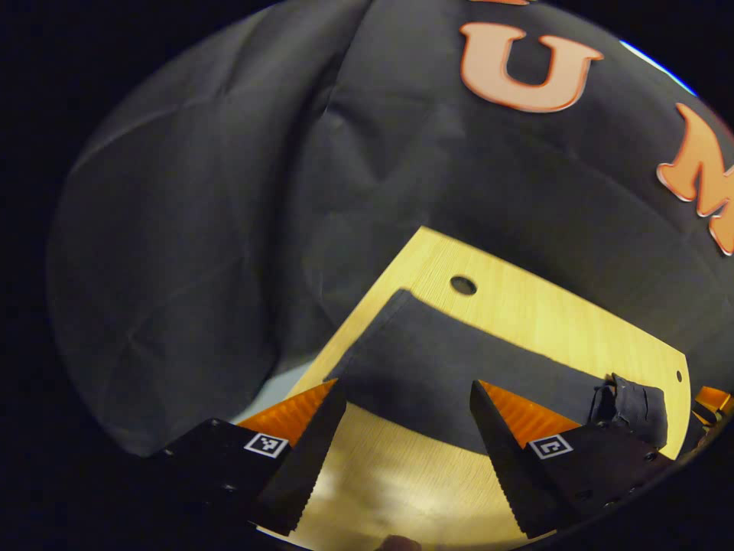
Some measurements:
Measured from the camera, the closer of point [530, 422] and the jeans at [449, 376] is point [530, 422].
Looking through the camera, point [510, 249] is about 19 in away.
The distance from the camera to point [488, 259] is 19 in.
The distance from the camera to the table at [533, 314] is 15 in.
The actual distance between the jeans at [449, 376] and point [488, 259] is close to 12 in.
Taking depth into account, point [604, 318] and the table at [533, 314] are 10 in apart.
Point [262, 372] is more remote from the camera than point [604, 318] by 14 in.
